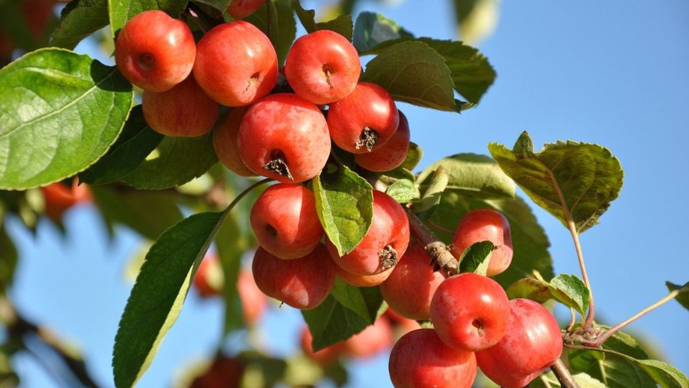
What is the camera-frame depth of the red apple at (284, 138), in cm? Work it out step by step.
Opposite edges: (237, 139), (330, 139)
Real size parallel to the image plane ~ 3.2 cm
Size in the image = 330 - 237 = 93 px
Focal length ~ 2590 px
Depth = focal length * real size / size in the image = 2590 * 3.2 / 93 = 89.1 cm
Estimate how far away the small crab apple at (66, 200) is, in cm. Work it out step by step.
Opposite edges: (44, 211), (91, 192)
Real size parallel to the image plane ~ 3.1 cm
Size in the image = sqrt((91 - 44)**2 + (211 - 192)**2) = 51 px
Depth = focal length * real size / size in the image = 2590 * 3.1 / 51 = 157.4 cm
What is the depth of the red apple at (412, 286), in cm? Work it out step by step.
Opposite edges: (429, 256), (391, 308)
Real size parallel to the image plane ~ 2.3 cm
Size in the image = sqrt((429 - 391)**2 + (308 - 256)**2) = 64 px
Depth = focal length * real size / size in the image = 2590 * 2.3 / 64 = 93.1 cm
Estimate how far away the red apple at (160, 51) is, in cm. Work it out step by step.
Opposite edges: (155, 9), (155, 92)
Real size parallel to the image plane ~ 2.8 cm
Size in the image = 92 - 9 = 83 px
Depth = focal length * real size / size in the image = 2590 * 2.8 / 83 = 87.4 cm
